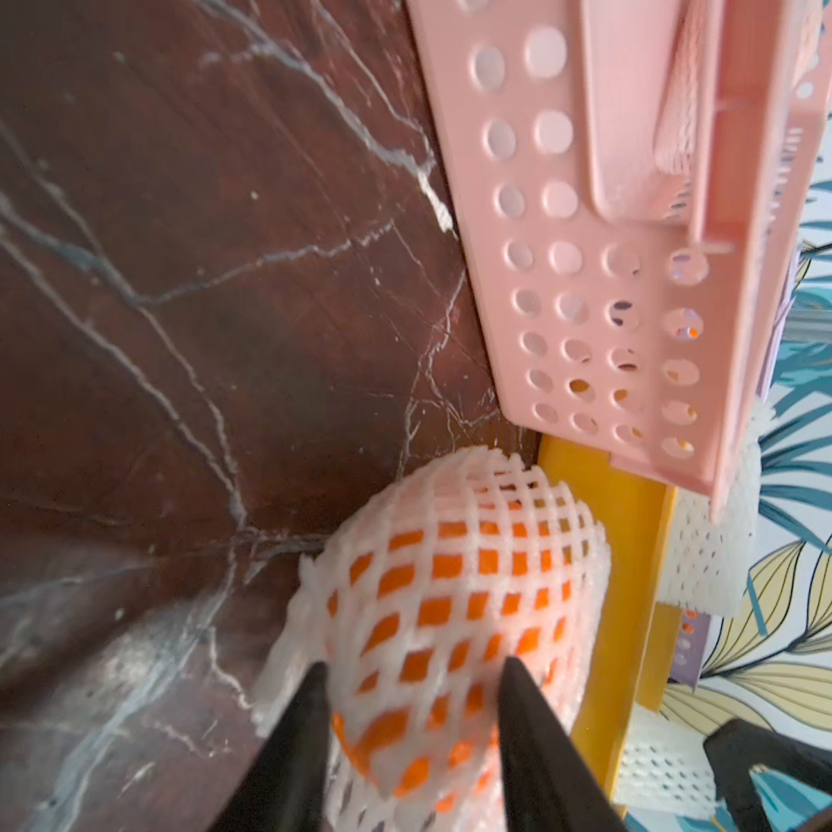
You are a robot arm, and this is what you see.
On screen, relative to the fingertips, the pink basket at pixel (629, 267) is higher.
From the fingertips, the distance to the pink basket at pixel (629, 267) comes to 10 cm.
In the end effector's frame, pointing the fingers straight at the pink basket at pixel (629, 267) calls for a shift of 5 cm right and 7 cm up.
